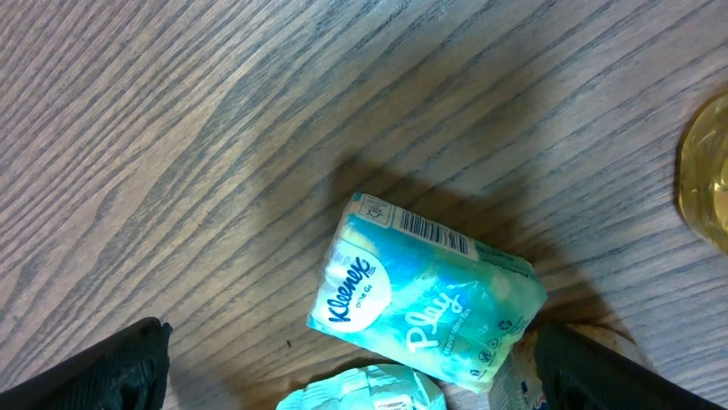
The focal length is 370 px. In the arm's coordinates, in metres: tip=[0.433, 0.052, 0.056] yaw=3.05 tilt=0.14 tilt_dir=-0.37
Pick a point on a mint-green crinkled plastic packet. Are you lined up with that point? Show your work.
Mint-green crinkled plastic packet: at (428, 297)
Going straight down, the gripper lands at: (374, 267)
Offset right in the picture: about 0.019 m
Offset up in the picture: about -0.010 m
Picture right, in the arm's axes = (cos(yaw), sin(yaw)) = (cos(3.05), sin(3.05)) = (-0.996, 0.091)
Picture up, in the arm's axes = (-sin(yaw), cos(yaw)) = (-0.091, -0.996)
Move = offset right * picture right + offset up * picture up = 0.019 * (-0.996, 0.091) + (-0.010) * (-0.091, -0.996) = (-0.018, 0.012) m
Target = tip + move = (0.433, 0.052) + (-0.018, 0.012) = (0.415, 0.064) m
Length of the move = sqrt((-0.018)^2 + 0.012^2) = 0.022 m
Lined up (within 0.02 m)? 0.022 >= 0.02, so no
